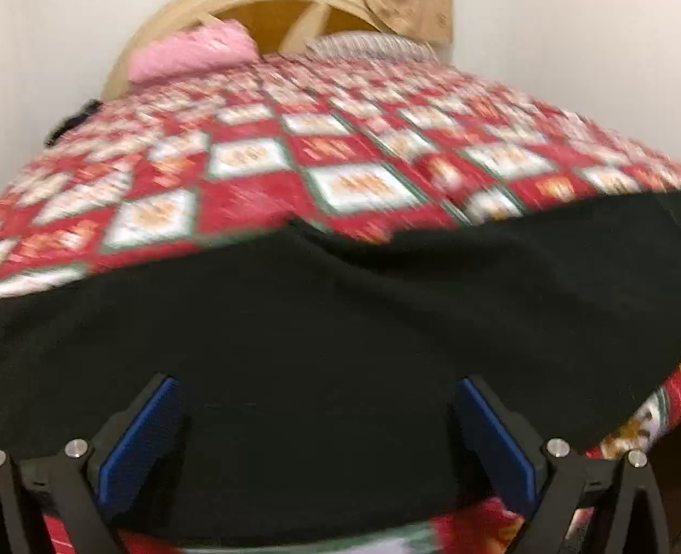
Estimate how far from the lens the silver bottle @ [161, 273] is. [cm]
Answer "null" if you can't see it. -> null
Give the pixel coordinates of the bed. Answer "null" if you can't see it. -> [244, 194]
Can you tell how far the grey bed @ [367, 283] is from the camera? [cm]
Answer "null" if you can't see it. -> null
